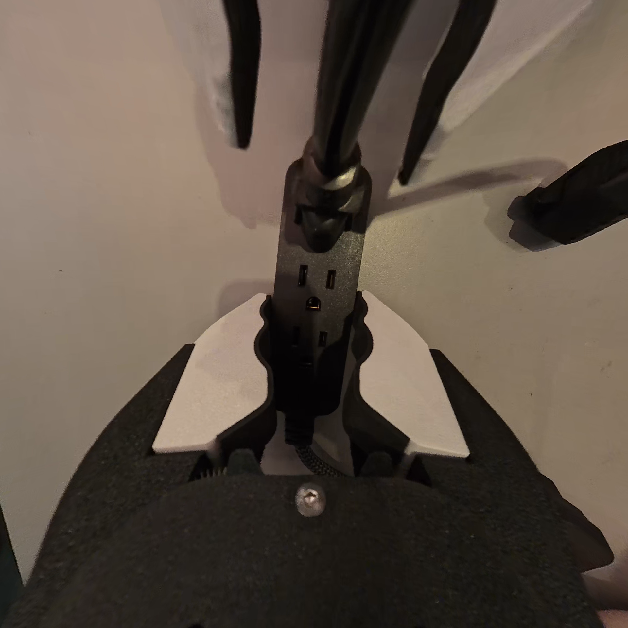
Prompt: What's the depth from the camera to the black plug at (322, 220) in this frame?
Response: approx. 3.7 in

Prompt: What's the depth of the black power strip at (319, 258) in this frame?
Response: approx. 4.7 in

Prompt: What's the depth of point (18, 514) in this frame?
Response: approx. 6.7 in

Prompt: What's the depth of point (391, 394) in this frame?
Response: approx. 3.0 in

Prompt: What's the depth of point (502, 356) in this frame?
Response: approx. 6.0 in

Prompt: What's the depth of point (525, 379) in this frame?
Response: approx. 6.0 in

